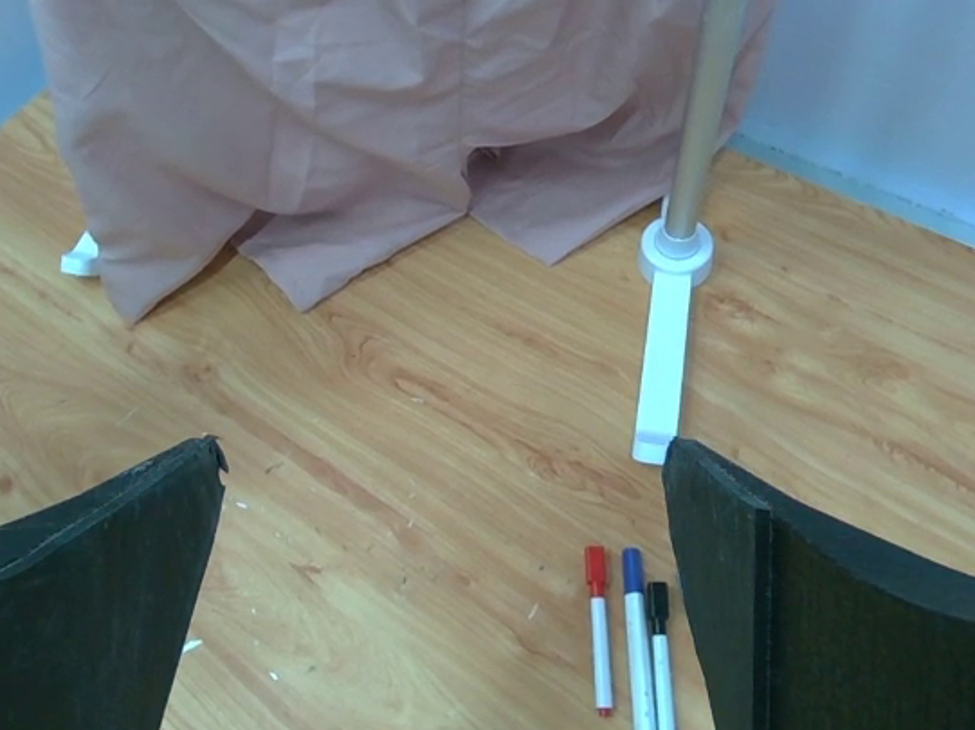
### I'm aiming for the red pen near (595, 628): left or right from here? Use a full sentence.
To line up with the red pen near (595, 628), the gripper must shift right.

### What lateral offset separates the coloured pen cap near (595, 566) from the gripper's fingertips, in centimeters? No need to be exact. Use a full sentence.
The lateral shift required before the jaws line up with the coloured pen cap near (595, 566) is 9 cm to the right.

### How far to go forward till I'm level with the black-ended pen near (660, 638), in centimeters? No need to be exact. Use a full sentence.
To be level with the black-ended pen near (660, 638), the gripper must still advance 10 cm.

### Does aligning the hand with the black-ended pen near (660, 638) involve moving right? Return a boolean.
true

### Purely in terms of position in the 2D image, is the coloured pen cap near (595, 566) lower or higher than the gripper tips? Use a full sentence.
The coloured pen cap near (595, 566) is lower in the 2D image.

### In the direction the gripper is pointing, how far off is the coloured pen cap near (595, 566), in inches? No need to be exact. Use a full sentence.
The forward offset of the coloured pen cap near (595, 566) from the gripper's fingertips along the approach axis is 6 in.

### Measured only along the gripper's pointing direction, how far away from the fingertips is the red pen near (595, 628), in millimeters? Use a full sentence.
Along where the gripper points, the separation between its tips and the red pen near (595, 628) is 107 mm.

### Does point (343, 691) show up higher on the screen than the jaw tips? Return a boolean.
False.

